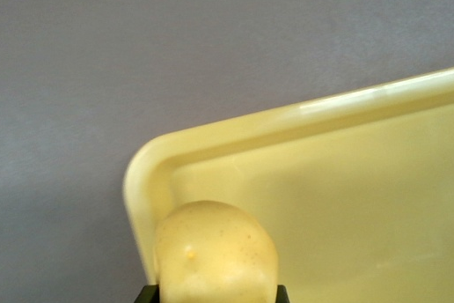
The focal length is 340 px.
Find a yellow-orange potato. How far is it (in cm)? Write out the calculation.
Position in the image: (214, 282)
Edges: (160, 297), (275, 301)
Apparent size = sqrt((275 - 160)^2 + (301 - 297)^2) = 115 px
Actual size ≈ 4.4 cm
Distance = focal length * actual size / apparent size = 340 * 4.4 / 115 = 13.0 cm
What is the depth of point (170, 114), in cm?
24.2
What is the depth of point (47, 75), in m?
0.24
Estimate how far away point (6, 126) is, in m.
0.24
